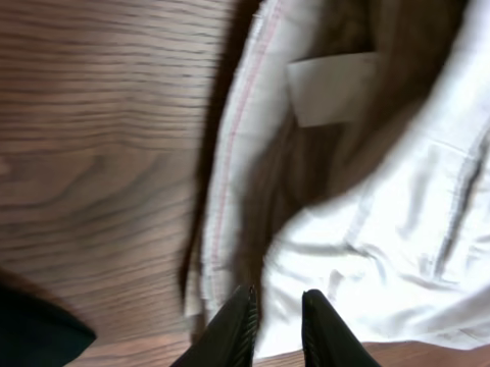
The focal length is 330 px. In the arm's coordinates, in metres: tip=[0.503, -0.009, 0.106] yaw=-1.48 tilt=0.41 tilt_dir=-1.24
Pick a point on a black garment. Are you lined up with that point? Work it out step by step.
Black garment: at (16, 331)
Where the gripper would land: (205, 177)
Offset right in the image ~ -0.107 m
Offset up in the image ~ -0.071 m
Image right, in the arm's axes = (cos(yaw), sin(yaw)) = (cos(-1.48), sin(-1.48)) = (0.091, -0.996)
Image up, in the arm's axes = (-sin(yaw), cos(yaw)) = (0.996, 0.091)
Move = offset right * image right + offset up * image up = -0.107 * (0.091, -0.996) + (-0.071) * (0.996, 0.091) = (-0.080, 0.100) m
Goal = tip + move = (0.503, -0.009) + (-0.080, 0.100) = (0.423, 0.091) m
Distance to move = sqrt((-0.080)**2 + 0.100**2) = 0.128 m
Lined up (within 0.02 m)? 0.128 >= 0.02, so no
